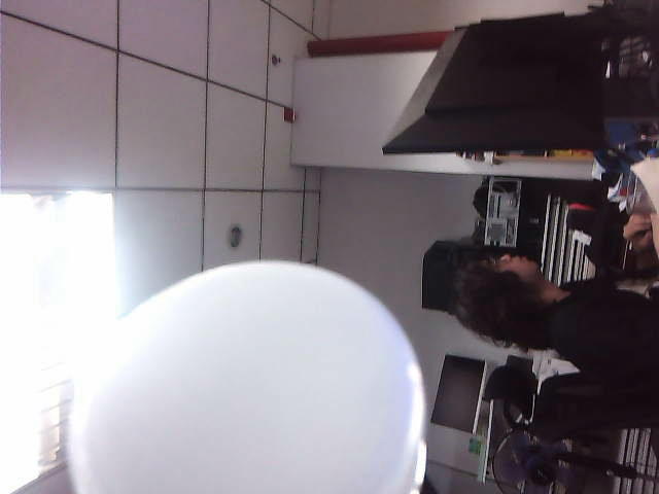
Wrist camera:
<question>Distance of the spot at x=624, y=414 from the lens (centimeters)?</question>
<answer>132.5 cm.</answer>
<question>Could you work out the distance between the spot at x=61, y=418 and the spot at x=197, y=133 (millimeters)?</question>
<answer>Just about 1521 mm.</answer>
